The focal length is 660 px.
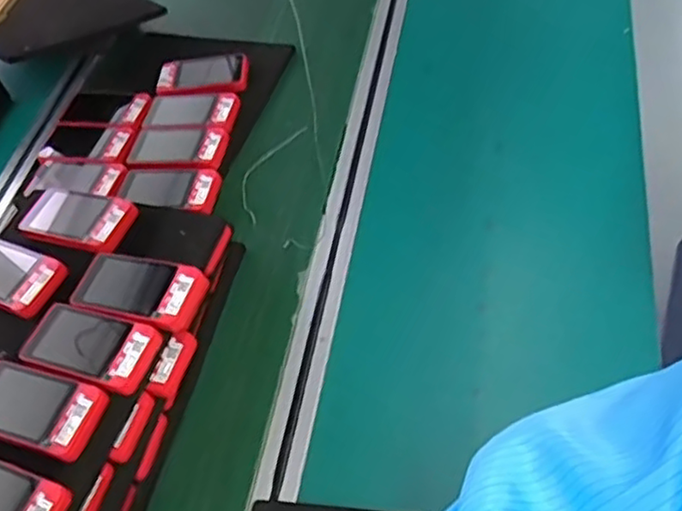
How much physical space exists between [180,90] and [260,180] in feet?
0.637

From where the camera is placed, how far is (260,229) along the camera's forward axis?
731mm

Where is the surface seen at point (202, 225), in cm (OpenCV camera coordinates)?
(-14.1, -3.0, 67.2)

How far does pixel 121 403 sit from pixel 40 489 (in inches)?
3.43

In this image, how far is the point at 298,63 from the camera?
0.878 m

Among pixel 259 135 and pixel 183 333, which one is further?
pixel 259 135

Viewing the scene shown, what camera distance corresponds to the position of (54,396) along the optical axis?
0.558 m

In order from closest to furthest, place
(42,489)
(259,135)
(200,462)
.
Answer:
(42,489)
(200,462)
(259,135)

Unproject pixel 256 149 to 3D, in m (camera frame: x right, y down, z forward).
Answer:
(-0.103, -0.128, 0.800)

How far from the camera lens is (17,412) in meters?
0.552

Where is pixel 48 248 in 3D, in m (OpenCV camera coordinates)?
(-0.292, -0.007, 0.660)

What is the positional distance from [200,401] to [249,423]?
50mm

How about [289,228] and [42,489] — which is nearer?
[42,489]

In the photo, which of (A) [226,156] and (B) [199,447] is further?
(A) [226,156]

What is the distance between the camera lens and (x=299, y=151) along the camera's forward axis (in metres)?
0.788

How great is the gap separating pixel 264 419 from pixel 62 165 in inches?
16.81

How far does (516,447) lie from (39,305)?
1.592 ft

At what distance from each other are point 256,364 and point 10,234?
11.29 inches

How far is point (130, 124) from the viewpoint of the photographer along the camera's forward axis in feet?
2.721

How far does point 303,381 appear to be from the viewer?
62.4cm

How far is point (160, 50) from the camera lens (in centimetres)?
96.6

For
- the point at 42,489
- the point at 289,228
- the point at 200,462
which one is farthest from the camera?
the point at 289,228

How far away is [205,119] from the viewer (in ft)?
2.671
